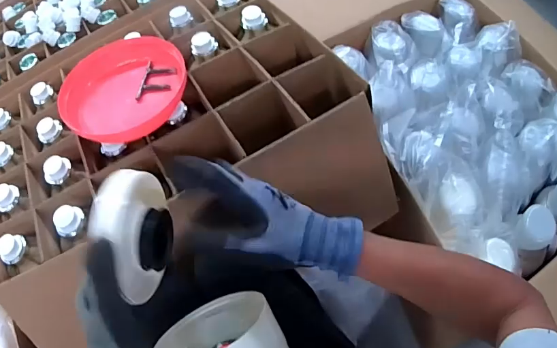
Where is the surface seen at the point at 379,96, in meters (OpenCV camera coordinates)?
(0.217, -0.154, 0.845)

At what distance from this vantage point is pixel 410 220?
0.745 m

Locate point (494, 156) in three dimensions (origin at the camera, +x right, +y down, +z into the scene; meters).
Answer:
(0.436, -0.028, 0.745)

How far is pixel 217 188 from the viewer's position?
35.2cm

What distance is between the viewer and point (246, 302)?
470mm

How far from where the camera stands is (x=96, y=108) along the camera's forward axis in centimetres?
67.5

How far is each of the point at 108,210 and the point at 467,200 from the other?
2.027ft

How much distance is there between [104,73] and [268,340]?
1.852 feet

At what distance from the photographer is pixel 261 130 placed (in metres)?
0.715

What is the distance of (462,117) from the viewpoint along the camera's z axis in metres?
0.808

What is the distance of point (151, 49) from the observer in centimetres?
74.0

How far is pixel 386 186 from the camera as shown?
708 mm

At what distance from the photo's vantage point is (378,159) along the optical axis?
0.687 meters

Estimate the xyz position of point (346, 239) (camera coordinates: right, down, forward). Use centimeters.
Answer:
(6.0, 5.4, 35.0)
